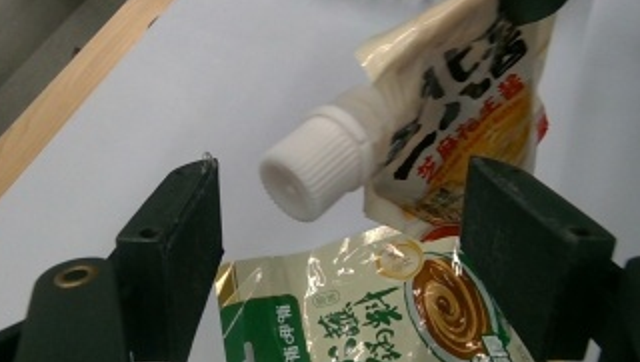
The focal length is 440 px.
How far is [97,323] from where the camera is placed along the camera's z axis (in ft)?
0.19

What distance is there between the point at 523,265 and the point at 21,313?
0.35 meters

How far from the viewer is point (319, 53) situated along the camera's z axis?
0.39 metres

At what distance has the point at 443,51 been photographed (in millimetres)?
108

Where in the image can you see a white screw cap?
[315,171]

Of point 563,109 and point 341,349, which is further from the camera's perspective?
point 563,109

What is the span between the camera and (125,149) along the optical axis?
36.8 centimetres

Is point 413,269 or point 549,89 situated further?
point 549,89

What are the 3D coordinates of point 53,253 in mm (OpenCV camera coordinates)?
(-208, 56, 328)

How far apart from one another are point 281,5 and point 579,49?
0.879 ft

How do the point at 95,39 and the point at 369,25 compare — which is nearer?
the point at 369,25

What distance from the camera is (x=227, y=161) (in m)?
0.35

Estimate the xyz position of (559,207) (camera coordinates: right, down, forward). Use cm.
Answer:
(4.1, 0.4, 7.6)

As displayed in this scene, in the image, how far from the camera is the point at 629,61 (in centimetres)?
33.4

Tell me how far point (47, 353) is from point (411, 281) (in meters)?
0.23

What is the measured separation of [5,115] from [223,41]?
1.29 meters

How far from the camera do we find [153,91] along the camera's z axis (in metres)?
0.40

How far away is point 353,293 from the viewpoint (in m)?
0.28
